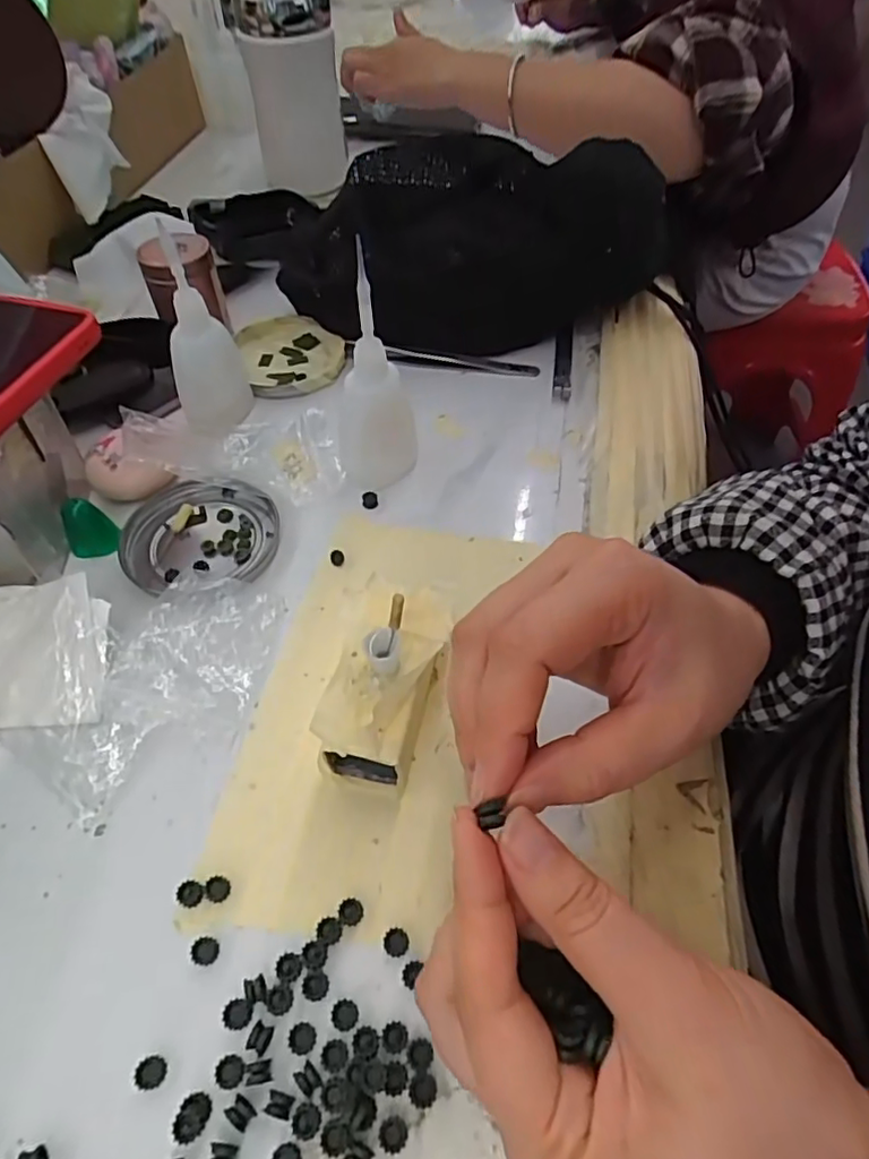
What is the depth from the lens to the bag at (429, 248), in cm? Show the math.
Edge pixels: (199, 233), (671, 233)
Physical span across the line of sight ≈ 30.5 cm
Span in the image = 671 − 199 = 472 px
Focal length ≈ 640 px
Depth = focal length × physical span / span in the image = 640 × 30.5 / 472 = 41.4 cm
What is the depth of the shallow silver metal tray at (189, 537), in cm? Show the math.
Edge pixels: (119, 546), (281, 523)
Physical span across the line of sight ≈ 8.5 cm
Span in the image = √((281 − 119)² + (546 − 523)²) = 164 px
Depth = focal length × physical span / span in the image = 640 × 8.5 / 164 = 33.2 cm
